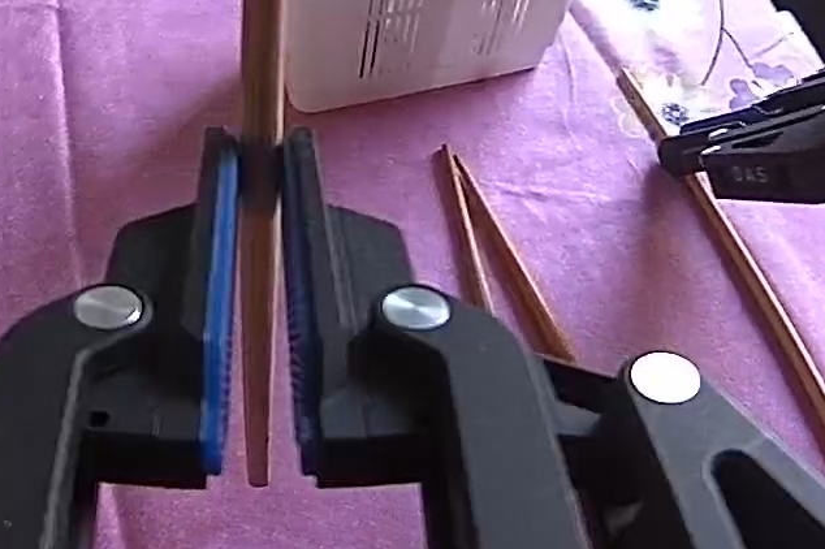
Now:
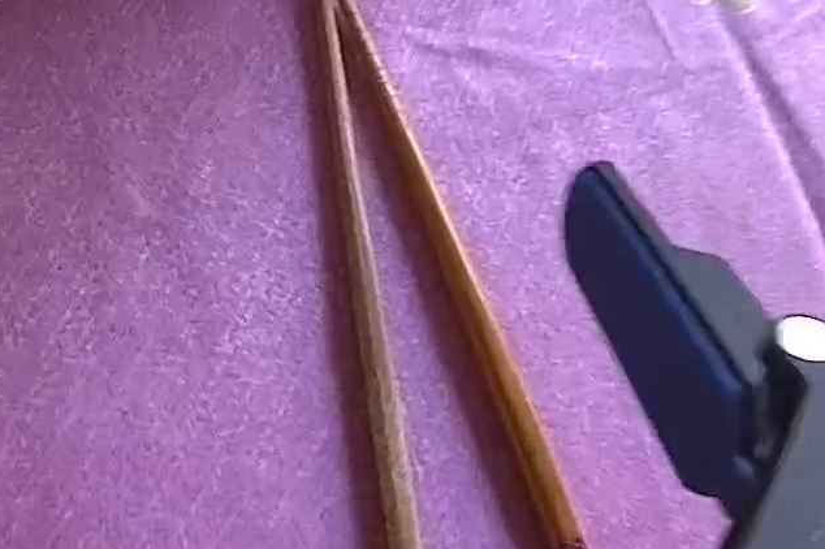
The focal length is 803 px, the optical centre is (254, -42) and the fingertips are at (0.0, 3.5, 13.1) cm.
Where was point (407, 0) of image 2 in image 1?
[496, 169]
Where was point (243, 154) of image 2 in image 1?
[414, 247]
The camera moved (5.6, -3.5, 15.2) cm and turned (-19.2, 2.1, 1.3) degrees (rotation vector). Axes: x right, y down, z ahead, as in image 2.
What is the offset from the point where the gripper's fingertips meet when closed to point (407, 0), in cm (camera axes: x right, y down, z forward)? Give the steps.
In image 1: (496, 169)
Lens distortion: too large to triangulate
Depth by eye ≈ 19.7 cm
Right of the camera = (x - centre x) × depth / focal length = (407 - 254) × 19.7 / 803 = 3.8 cm
Down from the camera = (y - centre y) × depth / focal length = (0 - (-42)) × 19.7 / 803 = 1.0 cm
Offset = (right, down, depth) - fingertips = (3.8, 1.0, 19.7) - (0.0, 3.5, 13.1) = (3.8, -2.5, 6.6) cm
Between the fingers? no
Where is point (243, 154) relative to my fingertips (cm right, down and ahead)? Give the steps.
In image 1: (414, 247)
Lens distortion: too large to triangulate
Depth by eye ≈ 17.6 cm
Right of the camera = (x - centre x) × depth / focal length = (243 - 254) × 17.6 / 803 = -0.2 cm
Down from the camera = (y - centre y) × depth / focal length = (154 - (-42)) × 17.6 / 803 = 4.3 cm
Offset = (right, down, depth) - fingertips = (-0.2, 4.3, 17.6) - (0.0, 3.5, 13.1) = (-0.2, 0.8, 4.5) cm
Between the fingers? no
